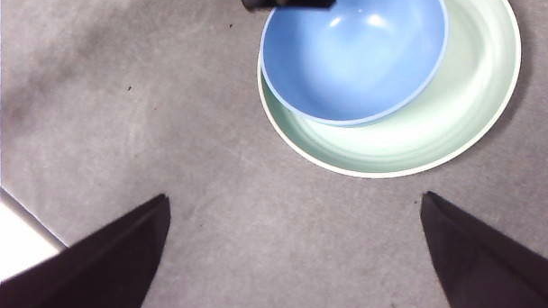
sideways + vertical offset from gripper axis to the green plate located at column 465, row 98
126 millimeters to the right, then 31 millimeters down.
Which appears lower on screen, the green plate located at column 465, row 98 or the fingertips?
The fingertips.
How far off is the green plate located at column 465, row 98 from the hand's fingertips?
About 224 millimeters.
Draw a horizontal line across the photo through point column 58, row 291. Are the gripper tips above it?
Yes.
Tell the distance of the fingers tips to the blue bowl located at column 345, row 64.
About 240 millimeters.
